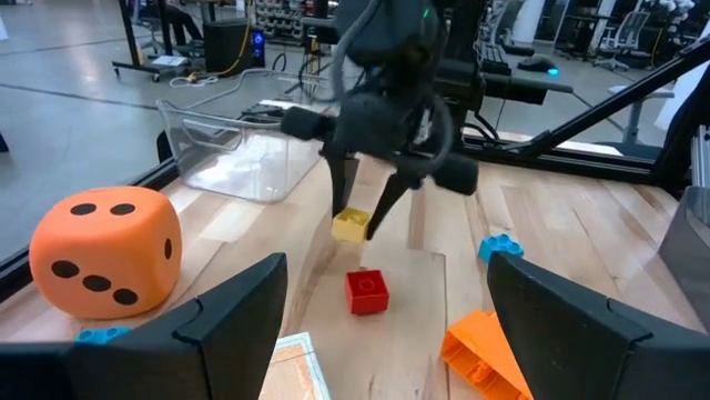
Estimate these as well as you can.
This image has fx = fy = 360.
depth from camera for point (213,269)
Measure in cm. 34.0 centimetres.
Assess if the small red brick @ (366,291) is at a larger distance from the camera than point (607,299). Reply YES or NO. YES.
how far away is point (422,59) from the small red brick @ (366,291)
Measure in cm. 19.0 centimetres.
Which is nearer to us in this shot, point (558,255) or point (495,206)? Point (558,255).
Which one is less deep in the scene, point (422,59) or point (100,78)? Point (422,59).
